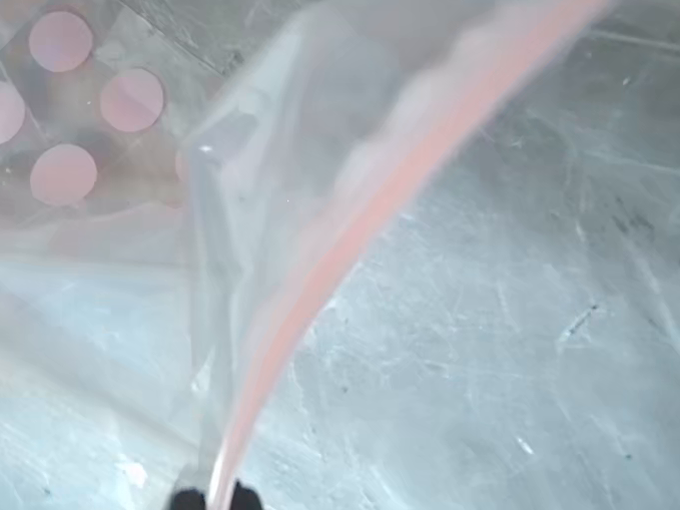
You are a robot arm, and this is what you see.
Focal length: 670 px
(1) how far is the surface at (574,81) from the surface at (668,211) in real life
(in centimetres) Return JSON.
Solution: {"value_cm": 4.9}
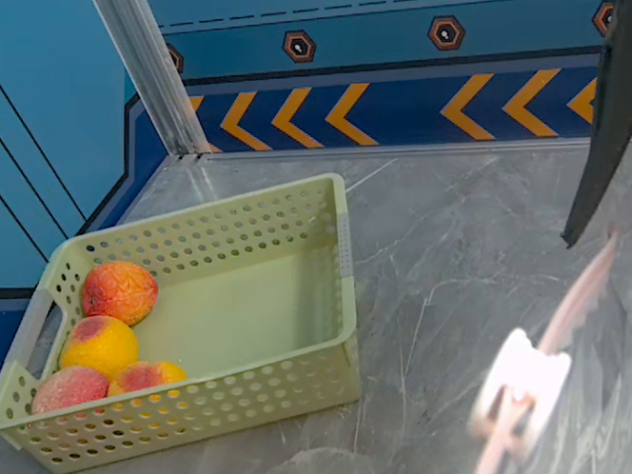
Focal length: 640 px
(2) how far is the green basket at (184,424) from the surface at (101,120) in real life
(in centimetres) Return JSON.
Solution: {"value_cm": 45.0}
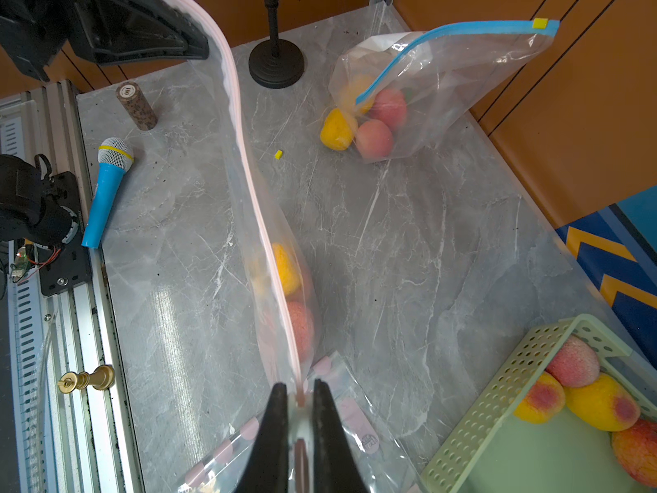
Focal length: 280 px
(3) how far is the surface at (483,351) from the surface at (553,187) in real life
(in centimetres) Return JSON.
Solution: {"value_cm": 29.5}
